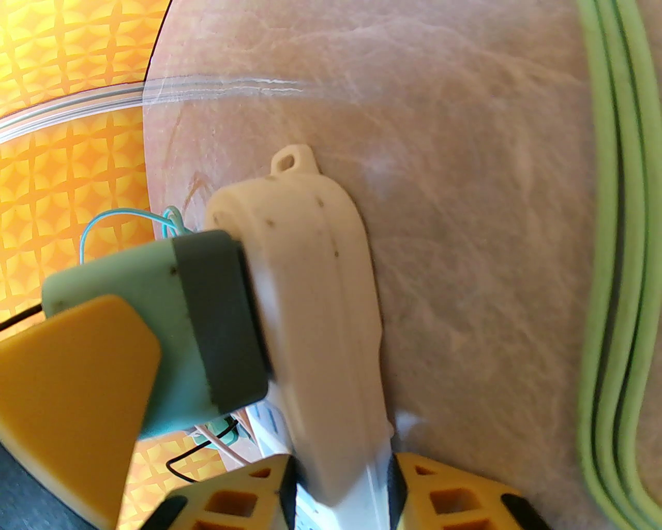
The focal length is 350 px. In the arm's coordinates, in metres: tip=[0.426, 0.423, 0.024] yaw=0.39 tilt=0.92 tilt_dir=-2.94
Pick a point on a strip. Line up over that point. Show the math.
Strip: at (311, 310)
Where the gripper would land: (339, 455)
Gap right in the image ≈ -0.003 m
Gap up in the image ≈ 0.046 m
Image right, in the arm's axes = (cos(yaw), sin(yaw)) = (cos(0.39), sin(0.39)) = (0.925, 0.380)
Image up, in the arm's axes = (-sin(yaw), cos(yaw)) = (-0.380, 0.925)
Move = gap right × image right + gap up × image up = -0.003 × (0.925, 0.380) + 0.046 × (-0.380, 0.925) = (-0.020, 0.041) m
New position = tip + move = (0.426, 0.423) + (-0.020, 0.041) = (0.406, 0.464) m
Length of the move = √((-0.020)² + 0.041²) = 0.046 m
Already lined up (within 0.02 m)? 0.046 ≥ 0.02, so no
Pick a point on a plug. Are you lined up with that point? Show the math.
Plug: at (155, 321)
Where the gripper would land: (339, 455)
Gap right in the image ≈ -0.011 m
Gap up in the image ≈ 0.049 m
Image right, in the arm's axes = (cos(yaw), sin(yaw)) = (cos(0.39), sin(0.39)) = (0.925, 0.380)
Image up, in the arm's axes = (-sin(yaw), cos(yaw)) = (-0.380, 0.925)
Move = gap right × image right + gap up × image up = -0.011 × (0.925, 0.380) + 0.049 × (-0.380, 0.925) = (-0.029, 0.041) m
New position = tip + move = (0.426, 0.423) + (-0.029, 0.041) = (0.397, 0.464) m
Length of the move = √((-0.029)² + 0.041²) = 0.050 m
Lined up (within 0.02 m)? 0.050 ≥ 0.02, so no
